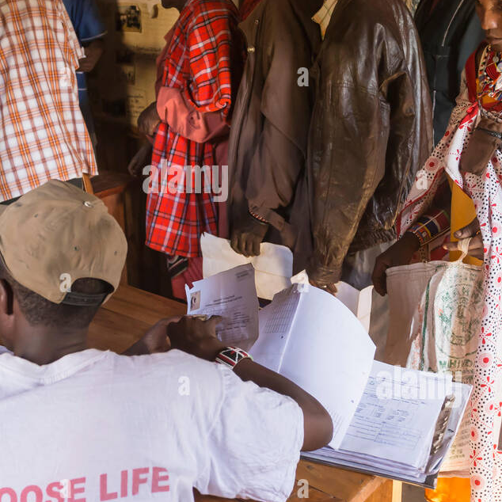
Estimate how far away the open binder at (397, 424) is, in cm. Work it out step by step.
Edge pixels: (302, 455), (433, 485)
Real span ≈ 25.5 cm
Span in pixels = sqrt((433 - 302)^2 + (485 - 455)^2) = 134 px
Focal length ≈ 730 px
Distance = focal length * real span / span in pixels = 730 * 25.5 / 134 = 138.9 cm
